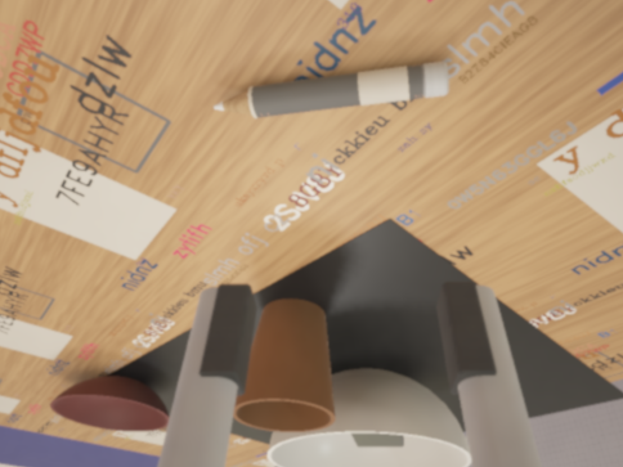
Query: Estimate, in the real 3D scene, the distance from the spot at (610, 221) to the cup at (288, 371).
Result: 8.5 inches
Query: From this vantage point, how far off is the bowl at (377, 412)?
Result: 14.6 inches
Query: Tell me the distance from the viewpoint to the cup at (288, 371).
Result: 12.1 inches
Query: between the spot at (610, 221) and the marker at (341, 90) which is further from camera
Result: the spot at (610, 221)
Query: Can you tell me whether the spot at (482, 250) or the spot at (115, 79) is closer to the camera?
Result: the spot at (115, 79)
